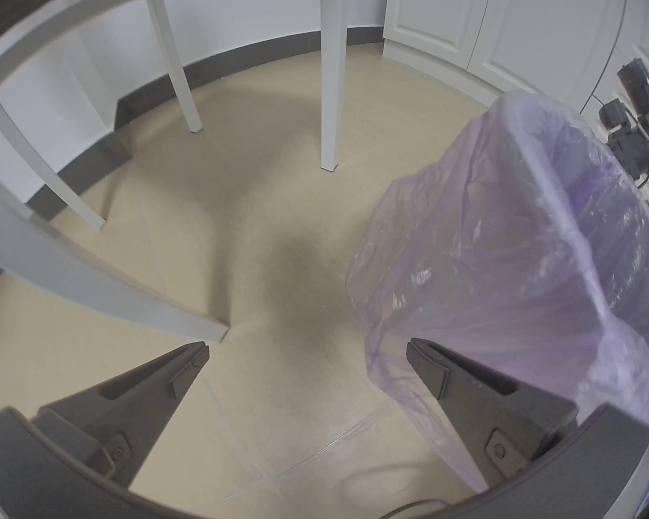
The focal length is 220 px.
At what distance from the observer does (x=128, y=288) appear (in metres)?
0.10

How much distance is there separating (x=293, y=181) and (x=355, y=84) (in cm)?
47.6

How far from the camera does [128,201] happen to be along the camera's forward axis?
0.34 meters

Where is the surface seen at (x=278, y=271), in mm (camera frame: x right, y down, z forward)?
(-63, 18, 297)

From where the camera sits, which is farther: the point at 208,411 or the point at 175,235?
the point at 175,235

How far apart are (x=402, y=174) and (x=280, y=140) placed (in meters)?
0.26

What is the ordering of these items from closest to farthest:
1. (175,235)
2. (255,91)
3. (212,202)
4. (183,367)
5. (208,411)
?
(183,367) < (208,411) < (175,235) < (212,202) < (255,91)

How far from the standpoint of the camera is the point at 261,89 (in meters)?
0.53

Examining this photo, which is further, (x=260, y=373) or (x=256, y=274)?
(x=256, y=274)

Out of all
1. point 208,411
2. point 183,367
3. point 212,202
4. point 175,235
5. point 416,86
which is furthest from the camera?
point 416,86

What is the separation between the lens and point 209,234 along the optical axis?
0.32m

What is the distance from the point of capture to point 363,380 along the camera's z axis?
0.25 meters

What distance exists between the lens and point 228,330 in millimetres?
261

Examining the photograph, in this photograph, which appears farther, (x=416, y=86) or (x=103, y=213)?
(x=416, y=86)

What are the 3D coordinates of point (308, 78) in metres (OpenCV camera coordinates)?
(-0.042, -0.591, 0.569)

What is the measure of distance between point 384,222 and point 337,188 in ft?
0.33

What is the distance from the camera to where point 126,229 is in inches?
12.33

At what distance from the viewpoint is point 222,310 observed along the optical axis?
27.1 centimetres

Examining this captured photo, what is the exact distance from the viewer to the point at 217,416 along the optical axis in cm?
21.6

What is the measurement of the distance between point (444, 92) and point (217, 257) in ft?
2.84

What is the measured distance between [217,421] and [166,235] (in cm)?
29.5

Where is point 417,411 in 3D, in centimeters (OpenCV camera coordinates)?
(11.7, 18.8, 23.1)

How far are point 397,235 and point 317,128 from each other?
31.0 centimetres
